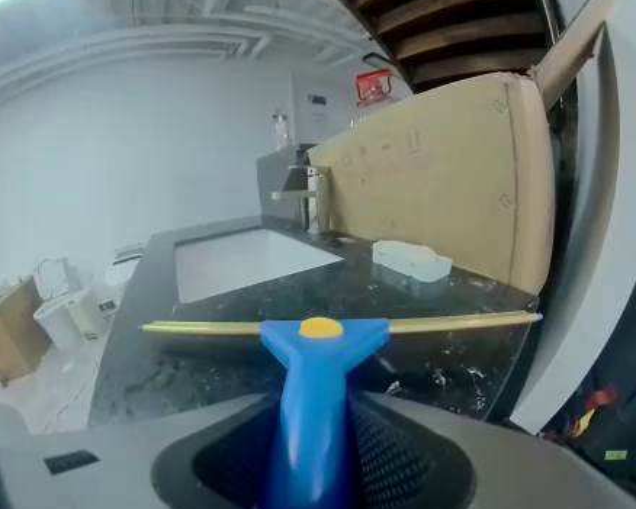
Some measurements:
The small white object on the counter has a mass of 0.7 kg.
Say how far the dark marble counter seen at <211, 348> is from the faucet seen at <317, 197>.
They're about 18.2 inches apart.
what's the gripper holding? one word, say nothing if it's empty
Squeegee
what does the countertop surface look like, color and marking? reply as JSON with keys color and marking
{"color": "black", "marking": "whitish specks and smudges"}
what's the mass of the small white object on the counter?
0.7 kg
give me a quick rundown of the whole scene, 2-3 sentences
A blue tool with a long, thin yellowish bar across its top points out over a dark countertop with a white sink and a faucet. A big cardboard piece stands along the back right of the counter with a small white object in front of it. There are white walls, pipes along the ceiling, wooden stair-like slats overhead and assorted items on the floor at left.
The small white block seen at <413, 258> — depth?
12.1 inches or so.
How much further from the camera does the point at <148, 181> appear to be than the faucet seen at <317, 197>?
Around 51.5 inches, I think.
